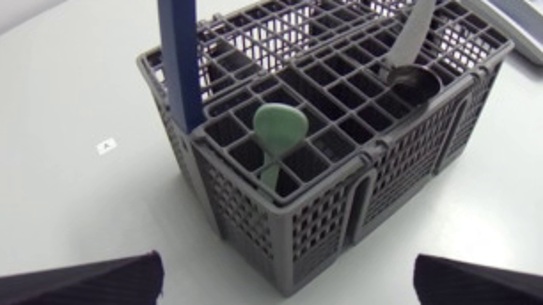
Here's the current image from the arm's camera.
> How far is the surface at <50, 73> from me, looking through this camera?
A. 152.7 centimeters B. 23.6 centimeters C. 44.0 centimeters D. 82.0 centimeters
C
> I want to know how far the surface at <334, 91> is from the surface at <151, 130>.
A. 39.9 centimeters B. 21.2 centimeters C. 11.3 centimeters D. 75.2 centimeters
B
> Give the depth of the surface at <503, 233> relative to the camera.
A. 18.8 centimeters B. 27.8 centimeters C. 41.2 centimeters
B
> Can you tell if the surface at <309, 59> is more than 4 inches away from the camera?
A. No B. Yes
B
